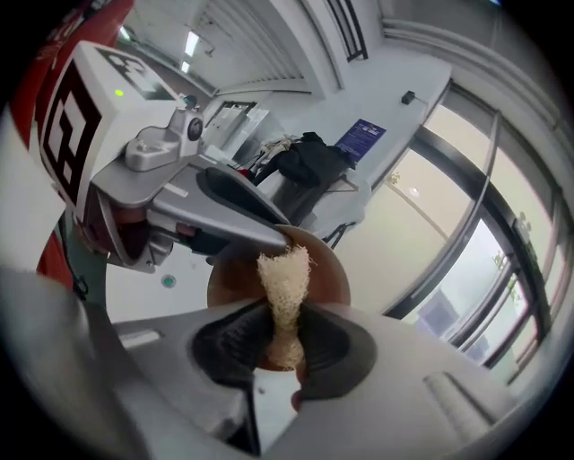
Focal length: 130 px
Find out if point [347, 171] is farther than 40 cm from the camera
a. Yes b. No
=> a
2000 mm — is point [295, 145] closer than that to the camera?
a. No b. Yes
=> b
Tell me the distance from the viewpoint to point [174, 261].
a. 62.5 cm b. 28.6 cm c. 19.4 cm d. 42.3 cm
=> d
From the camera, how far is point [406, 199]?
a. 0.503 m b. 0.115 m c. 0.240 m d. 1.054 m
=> d
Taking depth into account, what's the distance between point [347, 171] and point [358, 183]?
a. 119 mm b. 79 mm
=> a
